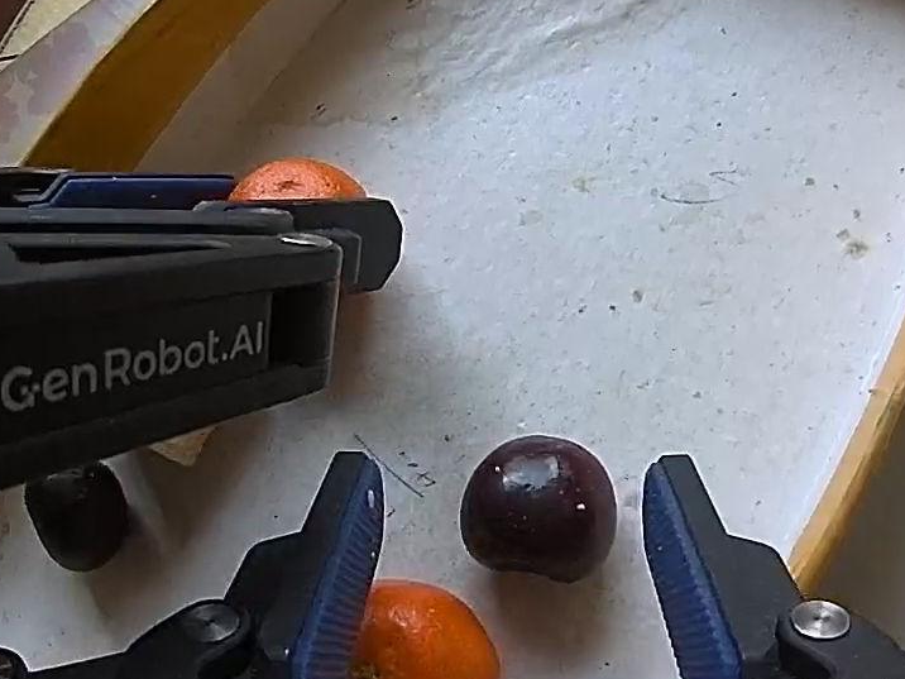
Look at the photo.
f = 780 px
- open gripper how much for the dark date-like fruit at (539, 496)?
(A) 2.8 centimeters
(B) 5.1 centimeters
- A
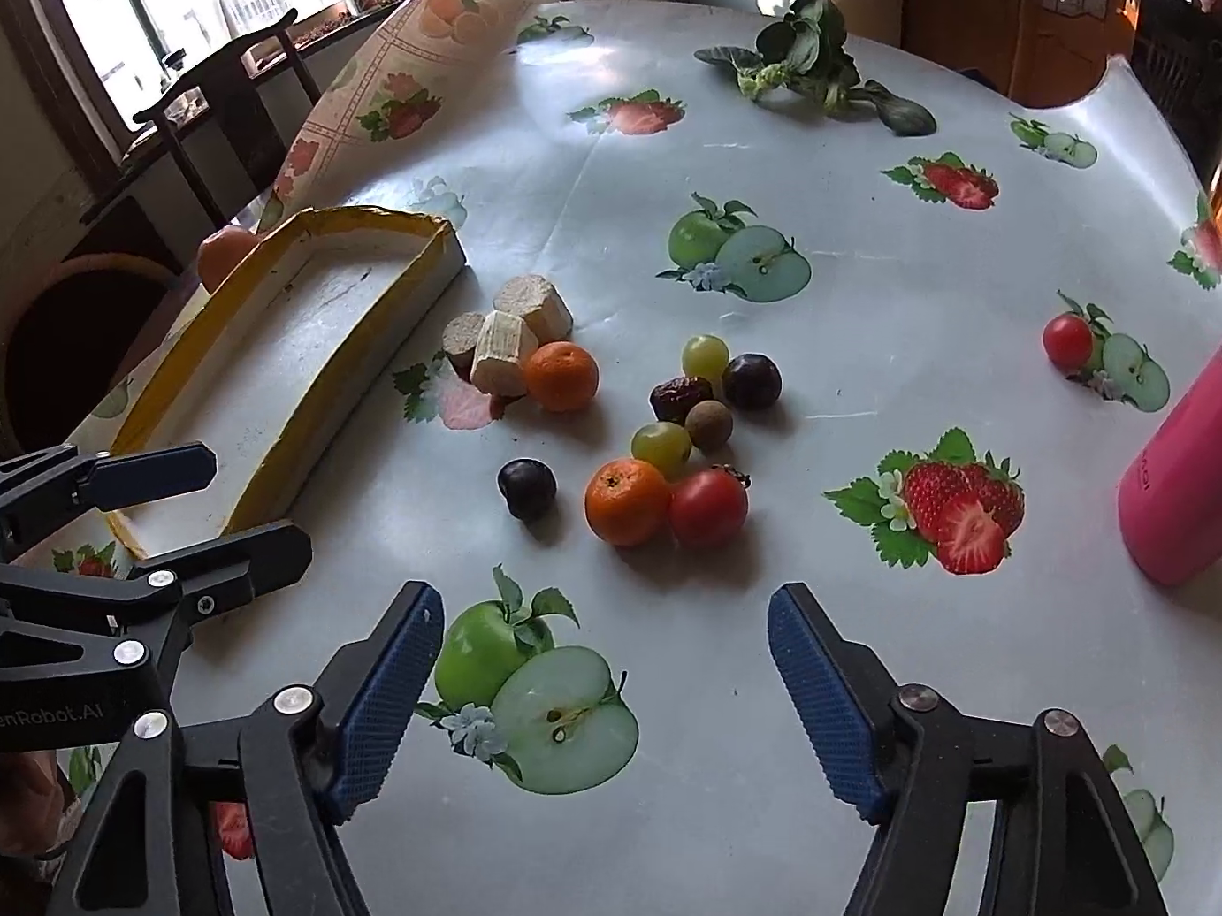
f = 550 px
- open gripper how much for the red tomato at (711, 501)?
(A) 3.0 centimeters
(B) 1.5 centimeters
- A
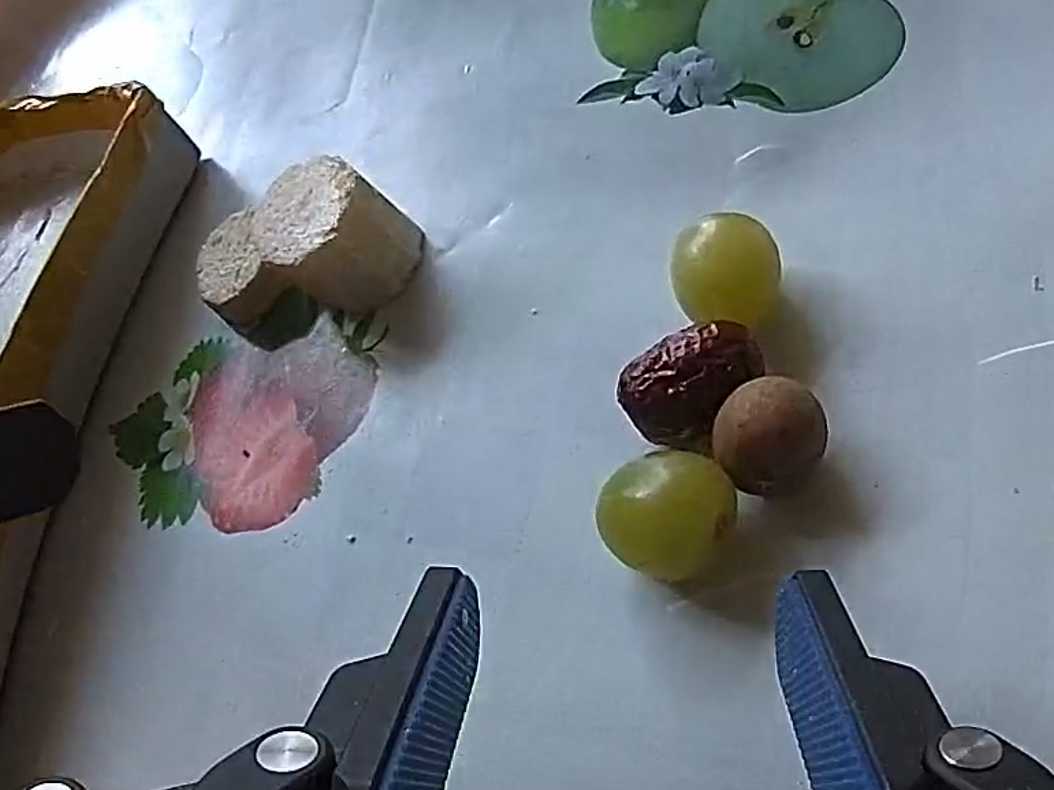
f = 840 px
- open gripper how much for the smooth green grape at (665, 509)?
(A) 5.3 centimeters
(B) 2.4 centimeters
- B
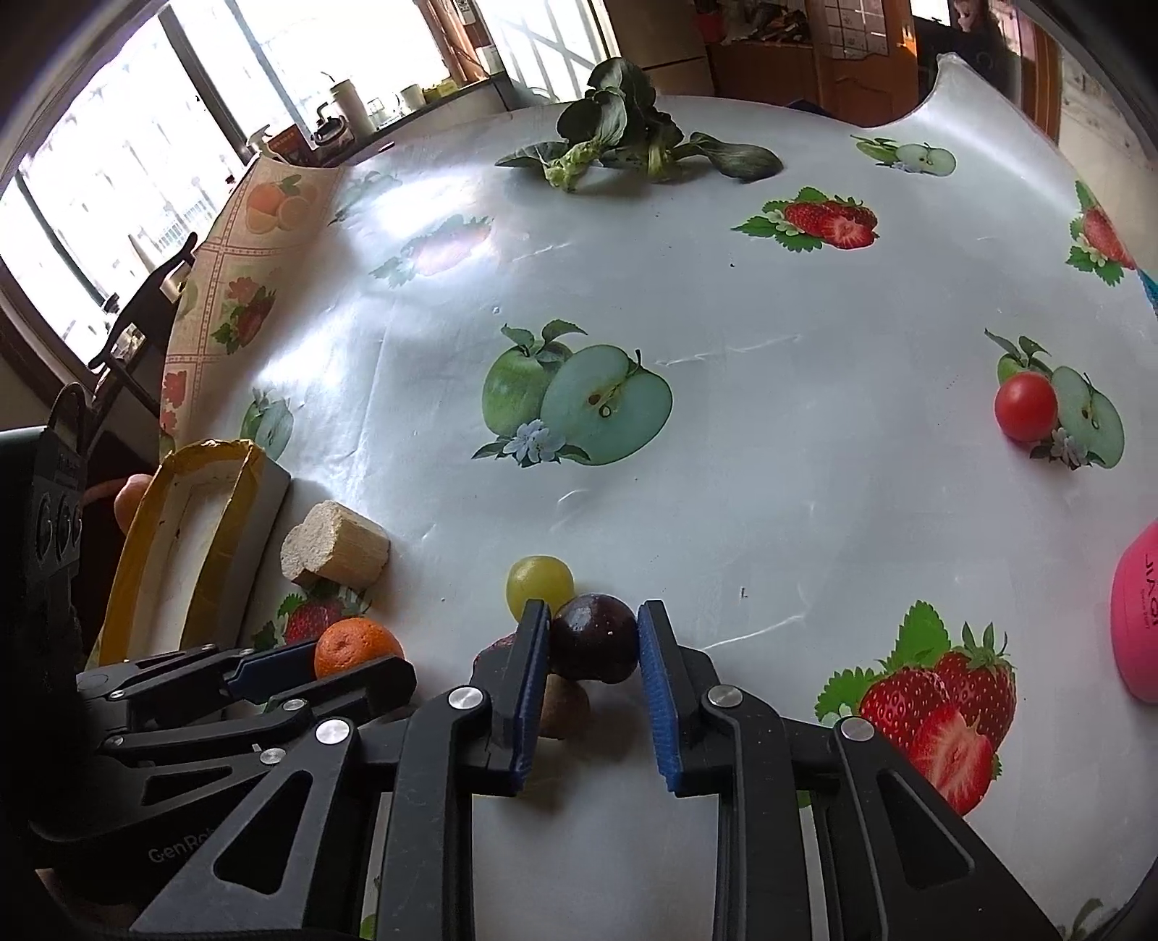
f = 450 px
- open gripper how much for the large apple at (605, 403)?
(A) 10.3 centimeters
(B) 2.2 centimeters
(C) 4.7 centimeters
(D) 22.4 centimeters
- C
